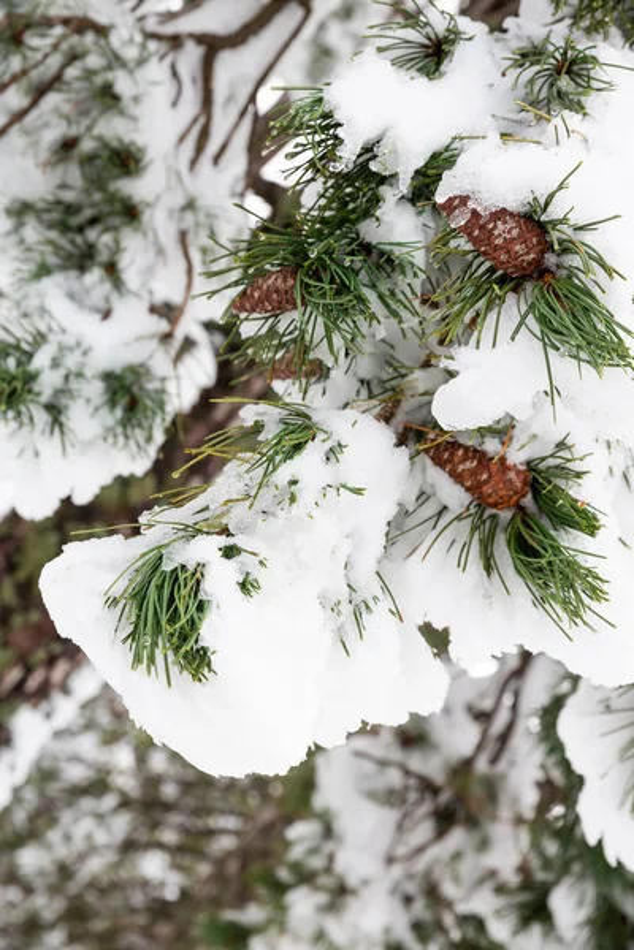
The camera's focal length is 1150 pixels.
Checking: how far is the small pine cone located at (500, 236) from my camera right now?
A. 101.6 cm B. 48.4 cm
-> B
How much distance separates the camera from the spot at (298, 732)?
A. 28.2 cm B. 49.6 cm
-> B
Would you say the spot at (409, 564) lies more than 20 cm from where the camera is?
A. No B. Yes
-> B
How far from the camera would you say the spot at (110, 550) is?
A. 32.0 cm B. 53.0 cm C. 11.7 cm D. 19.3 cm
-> B
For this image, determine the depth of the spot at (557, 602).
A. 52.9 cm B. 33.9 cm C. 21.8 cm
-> A
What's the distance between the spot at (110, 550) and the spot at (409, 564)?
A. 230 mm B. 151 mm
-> B
